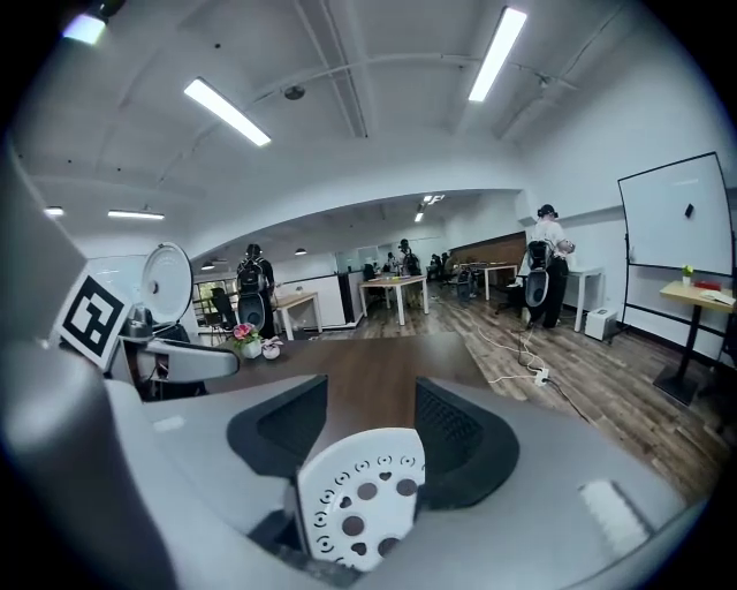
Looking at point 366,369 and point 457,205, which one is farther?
point 457,205

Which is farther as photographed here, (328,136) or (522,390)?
(328,136)

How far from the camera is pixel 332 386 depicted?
15.88 inches

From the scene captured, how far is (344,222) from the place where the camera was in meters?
4.955

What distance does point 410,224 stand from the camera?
4861 mm

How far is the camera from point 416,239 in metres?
4.944

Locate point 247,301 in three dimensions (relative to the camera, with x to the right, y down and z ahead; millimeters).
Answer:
(-1437, 100, 1720)

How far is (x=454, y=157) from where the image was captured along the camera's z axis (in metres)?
2.280

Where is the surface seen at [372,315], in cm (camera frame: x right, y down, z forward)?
(-2.2, 47.8, 364.0)

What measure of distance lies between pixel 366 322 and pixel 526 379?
257.7 cm

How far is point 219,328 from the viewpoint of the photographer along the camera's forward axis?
3208 millimetres

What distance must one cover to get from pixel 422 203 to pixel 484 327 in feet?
12.710

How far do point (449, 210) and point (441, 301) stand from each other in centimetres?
284.3

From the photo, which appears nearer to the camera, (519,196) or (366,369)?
(366,369)

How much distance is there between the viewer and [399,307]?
9.052 feet

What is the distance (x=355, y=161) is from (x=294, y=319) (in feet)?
9.547

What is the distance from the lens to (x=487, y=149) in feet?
7.058

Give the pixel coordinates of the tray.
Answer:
[359, 497]
